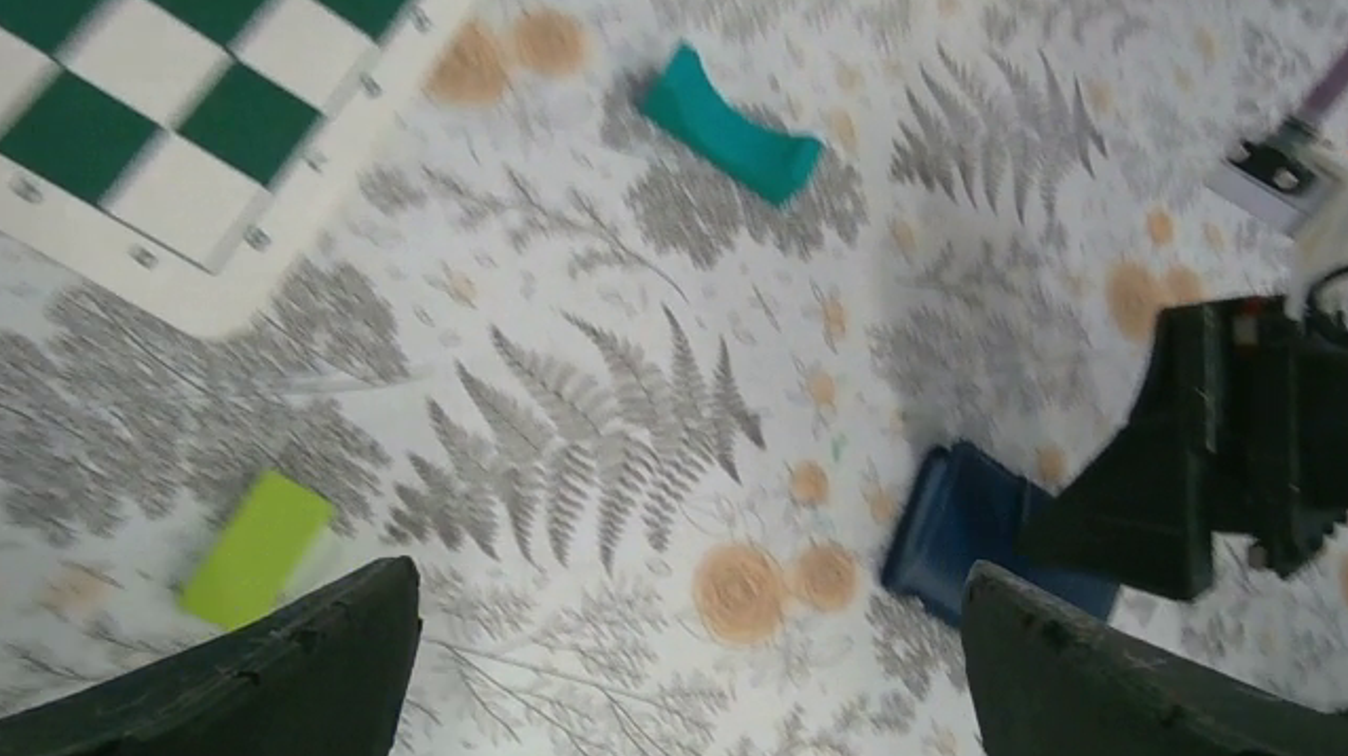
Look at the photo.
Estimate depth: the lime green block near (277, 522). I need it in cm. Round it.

It's roughly 29 cm from the lens.

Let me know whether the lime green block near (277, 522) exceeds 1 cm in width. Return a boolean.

True

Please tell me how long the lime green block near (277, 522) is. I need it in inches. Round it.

It comes to about 2 in.

